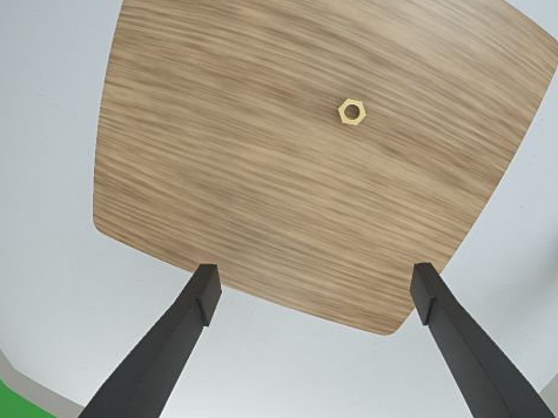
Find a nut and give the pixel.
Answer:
(355, 119)

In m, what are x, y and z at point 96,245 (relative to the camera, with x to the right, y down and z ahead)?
(-0.228, 0.045, 0.359)

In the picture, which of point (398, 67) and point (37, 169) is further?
point (37, 169)

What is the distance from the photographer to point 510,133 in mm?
227

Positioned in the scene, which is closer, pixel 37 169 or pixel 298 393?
pixel 37 169

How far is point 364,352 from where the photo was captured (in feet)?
1.218

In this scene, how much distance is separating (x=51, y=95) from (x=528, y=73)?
468mm

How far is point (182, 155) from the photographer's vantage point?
0.286m

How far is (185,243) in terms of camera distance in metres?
0.331

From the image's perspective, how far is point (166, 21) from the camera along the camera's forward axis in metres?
0.233

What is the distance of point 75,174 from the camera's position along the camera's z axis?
31.7 centimetres

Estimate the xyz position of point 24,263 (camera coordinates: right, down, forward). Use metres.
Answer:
(-0.423, 0.087, 0.413)

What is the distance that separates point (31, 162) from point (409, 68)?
0.428 meters

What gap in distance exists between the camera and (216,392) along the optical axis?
46.8 cm

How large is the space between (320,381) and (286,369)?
0.177 ft

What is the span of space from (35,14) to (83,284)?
354 mm

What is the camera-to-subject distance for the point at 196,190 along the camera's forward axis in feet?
0.986
